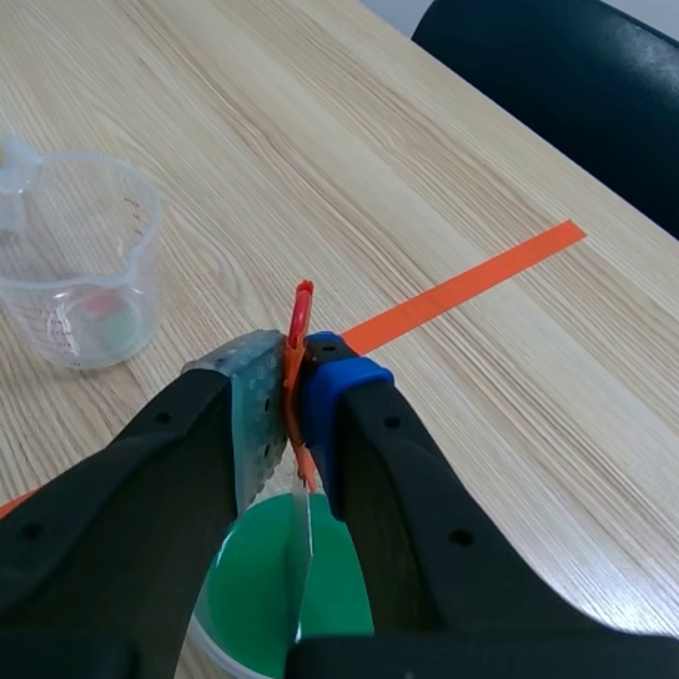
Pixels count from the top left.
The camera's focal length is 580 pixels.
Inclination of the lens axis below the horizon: 54°
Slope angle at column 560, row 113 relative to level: 58°
